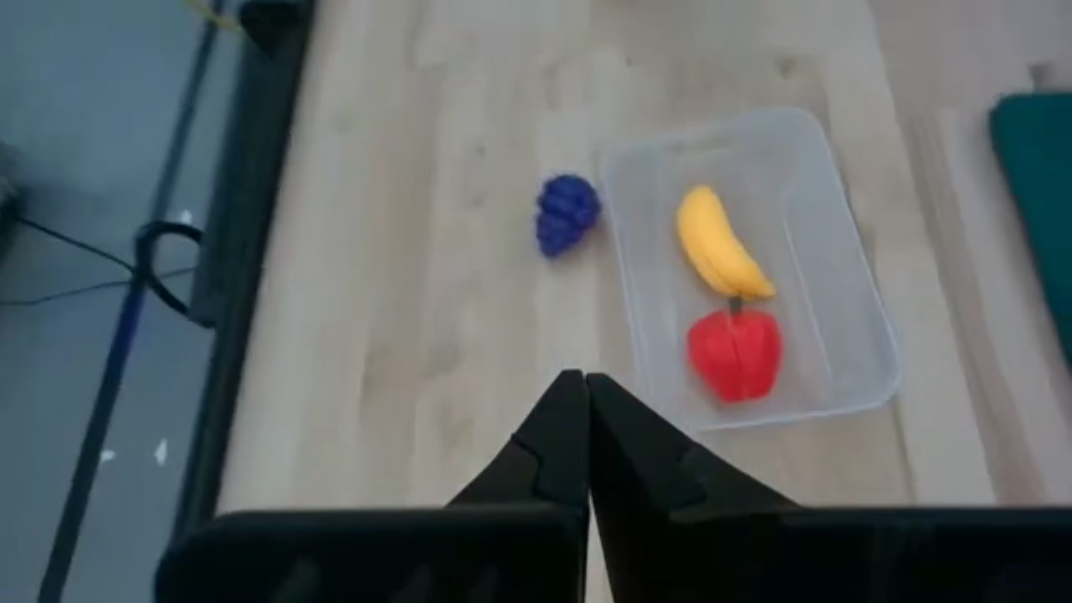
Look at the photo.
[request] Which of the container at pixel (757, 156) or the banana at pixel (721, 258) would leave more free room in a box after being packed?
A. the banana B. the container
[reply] A
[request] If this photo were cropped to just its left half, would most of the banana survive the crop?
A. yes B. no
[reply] B
